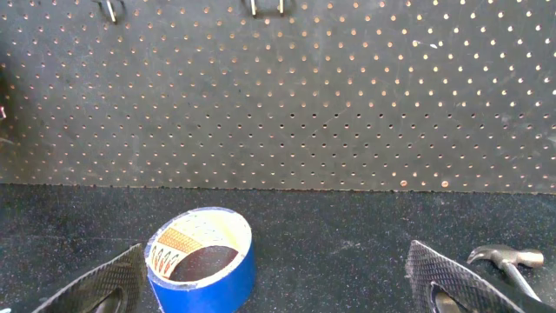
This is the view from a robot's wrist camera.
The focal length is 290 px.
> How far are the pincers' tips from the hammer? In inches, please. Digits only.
10.8
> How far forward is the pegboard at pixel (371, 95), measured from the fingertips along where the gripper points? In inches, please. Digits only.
9.7
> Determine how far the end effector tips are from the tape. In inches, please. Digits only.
8.7
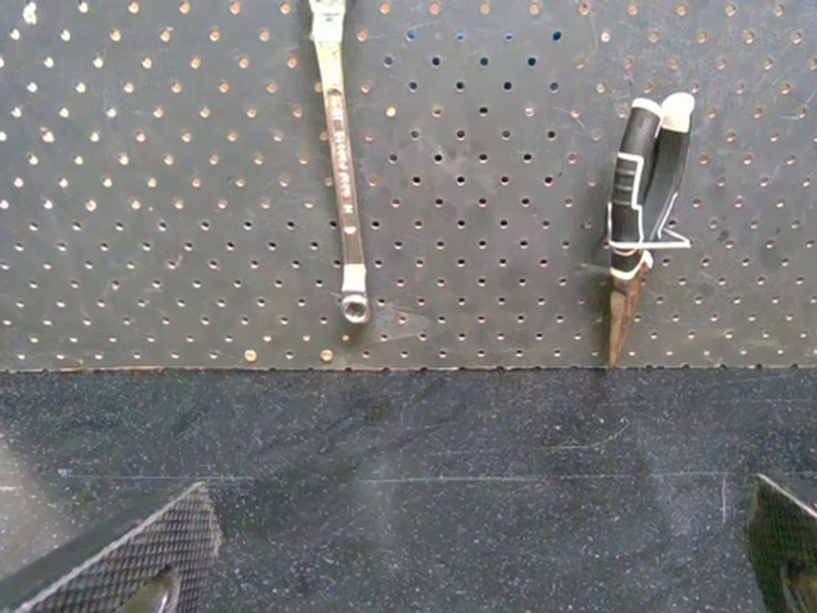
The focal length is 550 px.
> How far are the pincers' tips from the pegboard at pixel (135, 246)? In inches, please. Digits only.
12.9
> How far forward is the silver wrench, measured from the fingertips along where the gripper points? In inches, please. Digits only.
9.1
